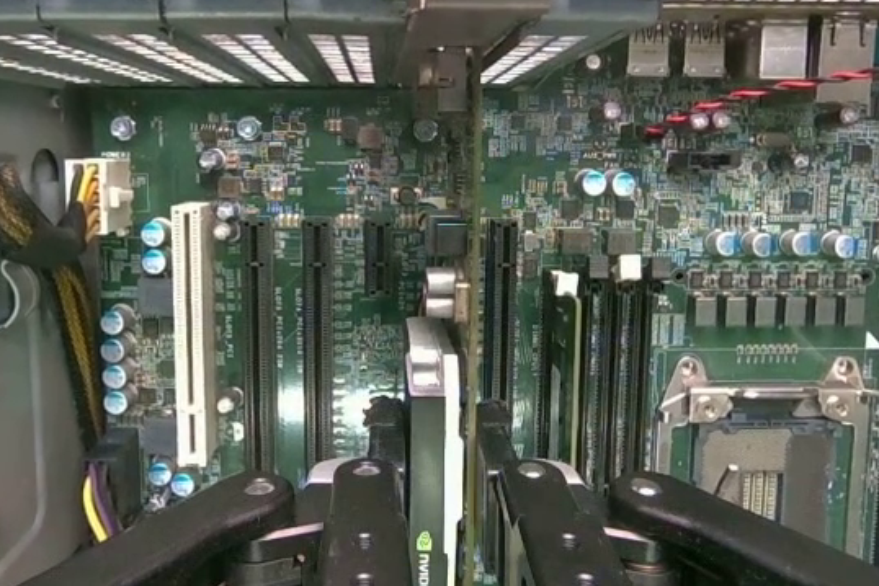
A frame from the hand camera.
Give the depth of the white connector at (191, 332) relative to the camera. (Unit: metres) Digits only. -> 0.208
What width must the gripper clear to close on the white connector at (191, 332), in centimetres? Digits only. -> 1.3
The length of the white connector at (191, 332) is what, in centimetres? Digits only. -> 8.7
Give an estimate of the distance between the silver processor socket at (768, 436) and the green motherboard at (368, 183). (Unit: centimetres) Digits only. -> 16.6
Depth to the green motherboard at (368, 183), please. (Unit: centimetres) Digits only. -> 21.6
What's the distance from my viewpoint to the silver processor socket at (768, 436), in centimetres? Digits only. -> 22.4
